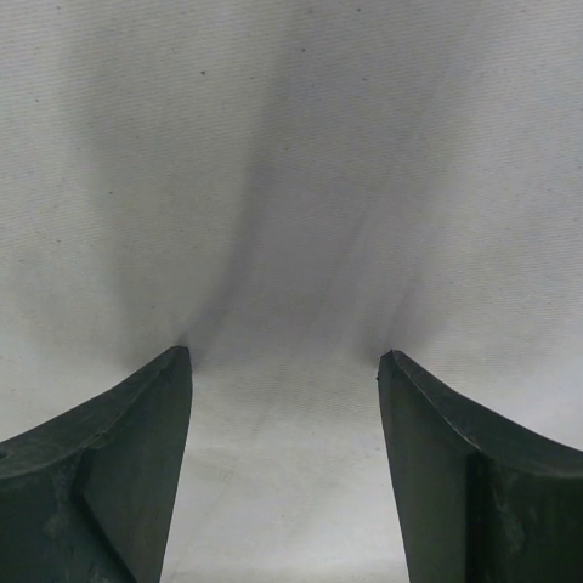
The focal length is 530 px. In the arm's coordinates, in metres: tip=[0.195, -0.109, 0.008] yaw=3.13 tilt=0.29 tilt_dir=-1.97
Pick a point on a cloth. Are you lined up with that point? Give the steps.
Cloth: pixel (487, 185)
Where the gripper would land: (283, 361)
Offset right in the picture ≈ 0.047 m
Offset up in the picture ≈ 0.053 m
Picture right, in the arm's axes = (cos(yaw), sin(yaw)) = (cos(3.13), sin(3.13)) = (-1.000, 0.012)
Picture up, in the arm's axes = (-sin(yaw), cos(yaw)) = (-0.012, -1.000)
Move = offset right × picture right + offset up × picture up = 0.047 × (-1.000, 0.012) + 0.053 × (-0.012, -1.000) = (-0.048, -0.052) m
Target = tip + move = (0.195, -0.109) + (-0.048, -0.052) = (0.147, -0.161) m
Length of the move = √((-0.048)² + (-0.052)²) = 0.071 m
Lined up (within 0.02 m)? 0.071 ≥ 0.02, so no
